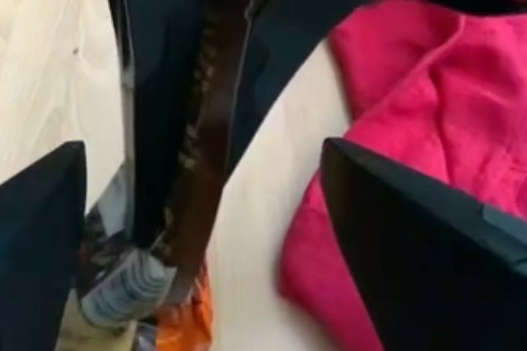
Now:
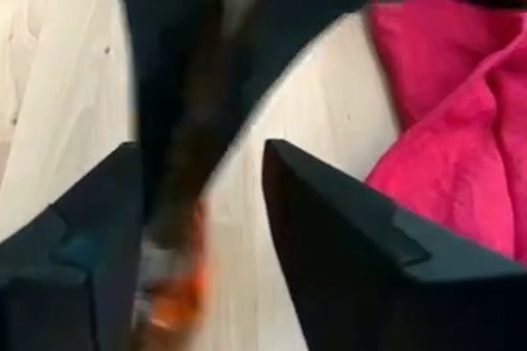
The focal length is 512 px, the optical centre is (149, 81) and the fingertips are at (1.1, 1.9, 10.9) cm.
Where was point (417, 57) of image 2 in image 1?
[368, 54]
